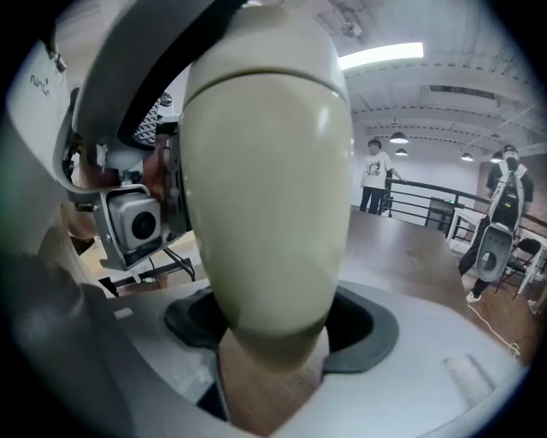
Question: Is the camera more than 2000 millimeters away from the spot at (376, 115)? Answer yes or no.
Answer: Yes.

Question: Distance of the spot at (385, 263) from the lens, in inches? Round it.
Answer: It's roughly 14 inches from the lens.

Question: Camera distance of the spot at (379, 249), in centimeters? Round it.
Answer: Estimated at 45 centimeters.

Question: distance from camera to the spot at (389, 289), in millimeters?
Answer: 263 millimeters or so.

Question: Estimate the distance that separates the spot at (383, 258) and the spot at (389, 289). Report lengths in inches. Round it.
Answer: Somewhere around 6 inches.

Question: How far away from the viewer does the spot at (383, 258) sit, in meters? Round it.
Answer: That's 0.39 meters.

